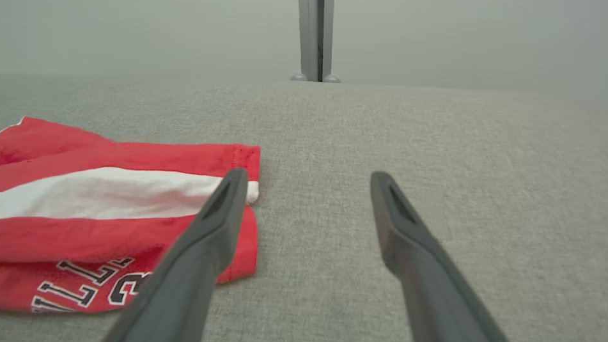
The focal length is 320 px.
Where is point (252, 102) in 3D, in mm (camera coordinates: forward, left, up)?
(314, 52, 69)

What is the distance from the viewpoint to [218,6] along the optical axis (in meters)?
0.598

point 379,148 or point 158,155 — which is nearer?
point 158,155

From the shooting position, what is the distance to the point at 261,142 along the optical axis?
0.257 metres

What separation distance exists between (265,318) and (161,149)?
0.419ft

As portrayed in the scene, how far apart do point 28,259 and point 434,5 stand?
24.28 inches

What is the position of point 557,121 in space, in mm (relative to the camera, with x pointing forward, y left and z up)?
(284, -239, 46)

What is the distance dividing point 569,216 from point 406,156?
11.1 cm

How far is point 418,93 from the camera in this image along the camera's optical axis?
34.1 centimetres

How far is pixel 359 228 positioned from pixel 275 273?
5.6 cm

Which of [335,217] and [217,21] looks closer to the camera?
[335,217]

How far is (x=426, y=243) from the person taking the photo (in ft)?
0.253

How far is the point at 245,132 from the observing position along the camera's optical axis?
27.0 centimetres

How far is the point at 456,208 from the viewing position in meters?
0.199

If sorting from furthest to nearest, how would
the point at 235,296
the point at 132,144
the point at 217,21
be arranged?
the point at 217,21
the point at 132,144
the point at 235,296

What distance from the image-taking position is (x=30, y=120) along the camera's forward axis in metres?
0.264

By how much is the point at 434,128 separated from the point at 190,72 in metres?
0.591

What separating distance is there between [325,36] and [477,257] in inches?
21.00

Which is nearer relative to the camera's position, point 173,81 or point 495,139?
point 495,139

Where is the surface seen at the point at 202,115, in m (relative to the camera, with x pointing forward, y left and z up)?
(0.296, 0.096, 0.053)

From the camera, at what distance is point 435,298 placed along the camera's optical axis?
6.6 centimetres

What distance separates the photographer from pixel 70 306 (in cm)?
14.5

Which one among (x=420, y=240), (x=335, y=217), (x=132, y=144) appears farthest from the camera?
(x=132, y=144)
